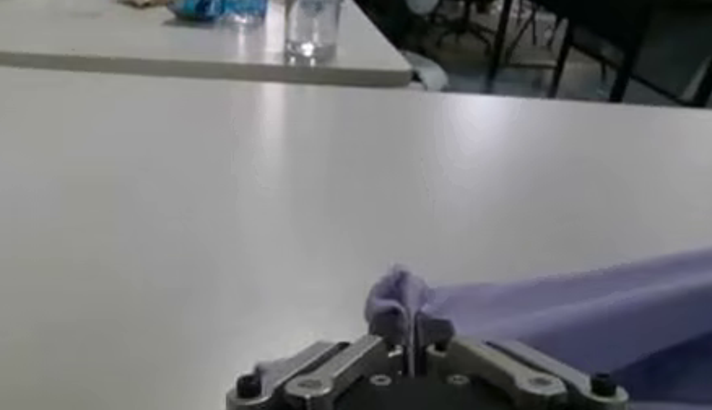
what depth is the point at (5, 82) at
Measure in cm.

~51.3 cm

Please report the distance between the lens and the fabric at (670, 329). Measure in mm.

~257 mm

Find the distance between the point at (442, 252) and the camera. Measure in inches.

~14.2 in

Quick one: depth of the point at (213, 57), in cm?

~63.0 cm

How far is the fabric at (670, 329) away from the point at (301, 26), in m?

~0.529 m

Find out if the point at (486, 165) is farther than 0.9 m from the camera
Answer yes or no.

No

